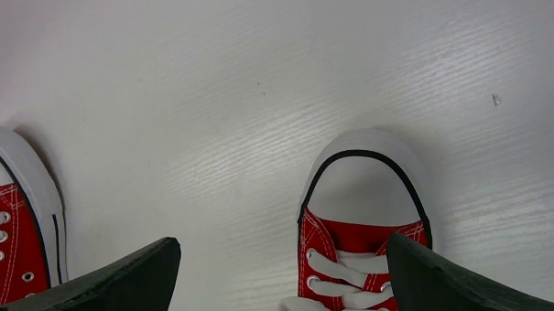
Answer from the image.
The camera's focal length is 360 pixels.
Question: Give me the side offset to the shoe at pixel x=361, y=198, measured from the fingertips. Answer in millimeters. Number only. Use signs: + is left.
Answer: -42

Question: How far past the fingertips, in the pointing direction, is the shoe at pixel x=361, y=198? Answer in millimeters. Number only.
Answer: 48

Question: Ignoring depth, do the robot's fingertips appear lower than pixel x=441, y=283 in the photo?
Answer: no

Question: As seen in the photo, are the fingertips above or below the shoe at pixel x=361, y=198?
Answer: below

